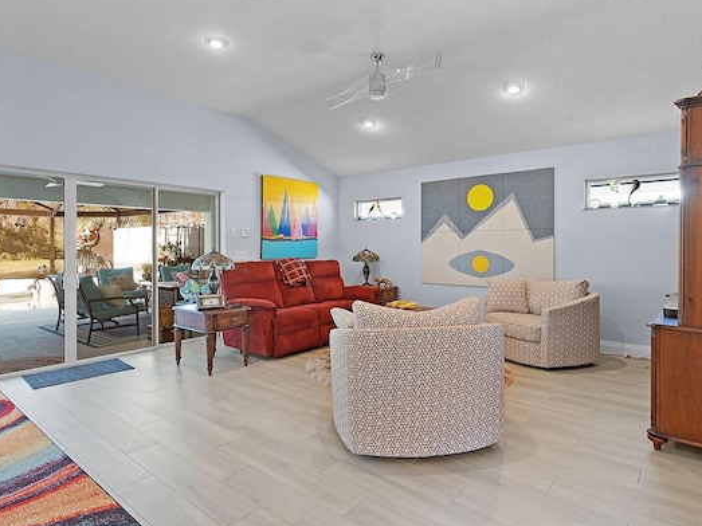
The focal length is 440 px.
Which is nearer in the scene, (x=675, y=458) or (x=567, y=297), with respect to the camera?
(x=675, y=458)

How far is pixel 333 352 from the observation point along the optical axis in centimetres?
274

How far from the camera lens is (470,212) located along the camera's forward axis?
19.9 ft

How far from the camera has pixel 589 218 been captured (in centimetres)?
519

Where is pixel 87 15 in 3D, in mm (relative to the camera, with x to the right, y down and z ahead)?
(-2097, -1973, 3376)

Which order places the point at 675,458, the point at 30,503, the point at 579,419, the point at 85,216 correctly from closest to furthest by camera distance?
1. the point at 30,503
2. the point at 675,458
3. the point at 579,419
4. the point at 85,216

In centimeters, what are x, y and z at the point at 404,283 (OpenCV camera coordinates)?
(82, 32, 678)

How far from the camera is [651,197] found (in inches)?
192

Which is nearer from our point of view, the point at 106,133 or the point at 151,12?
the point at 151,12

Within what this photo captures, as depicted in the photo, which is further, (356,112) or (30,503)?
(356,112)

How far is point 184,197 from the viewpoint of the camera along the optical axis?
18.0ft

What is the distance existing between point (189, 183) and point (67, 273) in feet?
5.67

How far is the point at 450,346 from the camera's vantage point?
247 centimetres

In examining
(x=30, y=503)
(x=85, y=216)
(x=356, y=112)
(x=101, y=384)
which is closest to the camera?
(x=30, y=503)

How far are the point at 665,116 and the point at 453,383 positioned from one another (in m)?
3.95

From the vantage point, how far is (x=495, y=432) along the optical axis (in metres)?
2.62

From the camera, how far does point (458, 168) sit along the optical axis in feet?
20.3

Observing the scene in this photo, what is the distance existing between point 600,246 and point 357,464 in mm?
4103

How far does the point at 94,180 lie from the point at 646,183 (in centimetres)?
607

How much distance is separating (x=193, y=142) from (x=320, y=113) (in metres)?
1.65

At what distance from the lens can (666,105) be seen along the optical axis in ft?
14.3

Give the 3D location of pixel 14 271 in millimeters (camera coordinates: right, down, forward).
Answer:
(-3305, 85, 4172)

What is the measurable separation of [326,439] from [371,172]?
16.6 ft
